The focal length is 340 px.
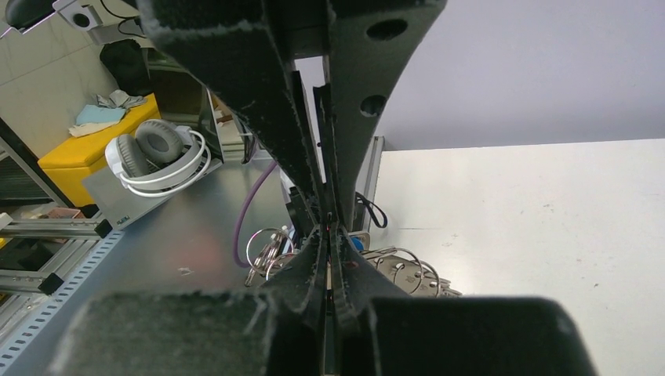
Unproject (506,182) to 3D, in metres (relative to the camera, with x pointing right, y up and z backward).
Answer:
(0.279, 0.014, -0.541)

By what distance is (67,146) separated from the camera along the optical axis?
84.32 inches

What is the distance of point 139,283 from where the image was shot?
522 millimetres

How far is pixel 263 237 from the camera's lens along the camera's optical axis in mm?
551

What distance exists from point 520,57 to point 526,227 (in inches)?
12.43

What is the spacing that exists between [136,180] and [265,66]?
0.675 metres

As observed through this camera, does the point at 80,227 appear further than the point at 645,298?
Yes

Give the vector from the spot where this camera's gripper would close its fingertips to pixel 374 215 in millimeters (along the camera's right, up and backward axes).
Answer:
(64, -18, -363)

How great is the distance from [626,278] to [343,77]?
467mm

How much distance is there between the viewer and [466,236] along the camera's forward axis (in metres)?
0.470

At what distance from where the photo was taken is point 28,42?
200.4 centimetres

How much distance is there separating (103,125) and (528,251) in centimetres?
260.2

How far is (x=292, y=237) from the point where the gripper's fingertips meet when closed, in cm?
39.8

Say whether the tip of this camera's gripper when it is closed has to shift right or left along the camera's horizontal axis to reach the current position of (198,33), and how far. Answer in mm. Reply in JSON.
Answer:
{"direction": "left", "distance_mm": 21}

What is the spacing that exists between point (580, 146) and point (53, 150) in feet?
8.863

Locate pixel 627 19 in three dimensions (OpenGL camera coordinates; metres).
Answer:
(0.450, 0.263, -0.514)

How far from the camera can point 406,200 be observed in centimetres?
55.2

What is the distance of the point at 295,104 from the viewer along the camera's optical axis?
0.283 feet

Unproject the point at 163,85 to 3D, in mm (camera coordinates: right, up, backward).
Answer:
(-391, 243, -776)

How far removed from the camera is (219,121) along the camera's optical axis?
73.5cm

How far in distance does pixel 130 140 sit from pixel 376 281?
77.3cm

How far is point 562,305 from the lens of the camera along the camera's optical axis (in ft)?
1.217

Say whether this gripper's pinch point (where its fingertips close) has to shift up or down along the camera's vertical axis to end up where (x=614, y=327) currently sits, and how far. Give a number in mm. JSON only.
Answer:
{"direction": "down", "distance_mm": 122}

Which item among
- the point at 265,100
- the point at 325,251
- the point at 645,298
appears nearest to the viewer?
the point at 265,100

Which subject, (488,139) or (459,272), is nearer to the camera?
(459,272)

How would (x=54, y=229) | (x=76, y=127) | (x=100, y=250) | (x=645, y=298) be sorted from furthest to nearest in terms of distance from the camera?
(x=76, y=127) → (x=54, y=229) → (x=100, y=250) → (x=645, y=298)
